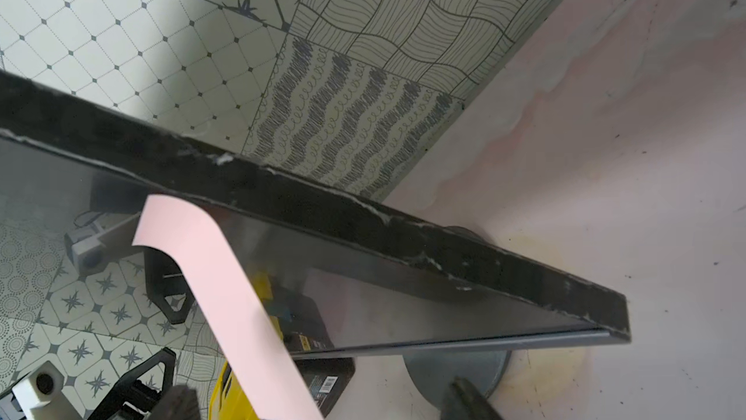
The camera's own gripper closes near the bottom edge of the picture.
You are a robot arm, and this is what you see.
Give the horizontal offset in the image from the fingertips to the pink note. I need it in cm.
Answer: left 4.0 cm
depth from camera for the pink note
I need it in cm.
Answer: about 11.1 cm
in gripper frame, up/down to the pink note in cm?
Answer: up 2.6 cm
